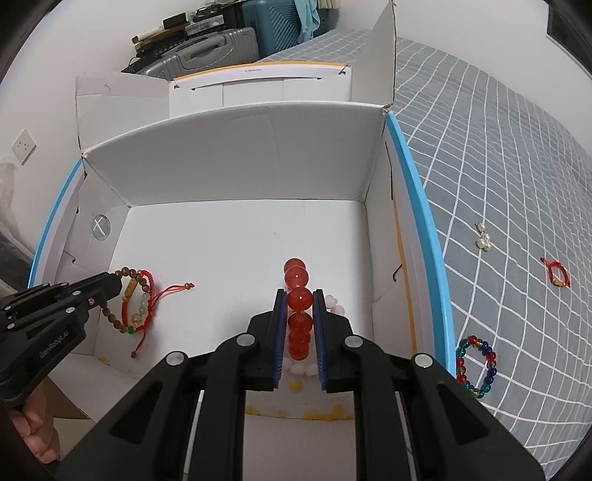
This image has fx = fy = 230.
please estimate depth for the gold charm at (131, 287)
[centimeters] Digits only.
20.0
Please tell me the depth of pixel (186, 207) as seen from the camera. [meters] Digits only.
0.257
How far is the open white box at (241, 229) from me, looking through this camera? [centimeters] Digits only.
23.7
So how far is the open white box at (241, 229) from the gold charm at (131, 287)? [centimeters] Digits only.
14.7
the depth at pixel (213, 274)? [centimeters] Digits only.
21.6
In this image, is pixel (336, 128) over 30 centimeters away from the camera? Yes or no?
No.
